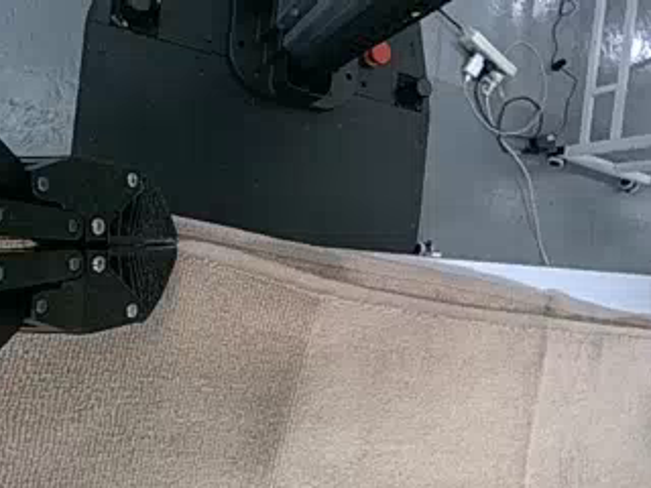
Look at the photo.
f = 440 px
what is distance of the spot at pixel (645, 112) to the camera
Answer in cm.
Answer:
177.6 cm from the camera.
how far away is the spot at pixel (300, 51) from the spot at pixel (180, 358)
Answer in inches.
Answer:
Approximately 20.2 in.
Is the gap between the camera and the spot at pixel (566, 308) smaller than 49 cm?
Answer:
Yes.
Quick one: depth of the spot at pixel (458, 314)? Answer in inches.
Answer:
I'd say 11.4 in.
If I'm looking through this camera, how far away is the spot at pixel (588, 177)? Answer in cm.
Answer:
That's 159.2 cm.
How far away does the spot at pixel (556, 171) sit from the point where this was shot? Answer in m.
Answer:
About 1.512 m from the camera.
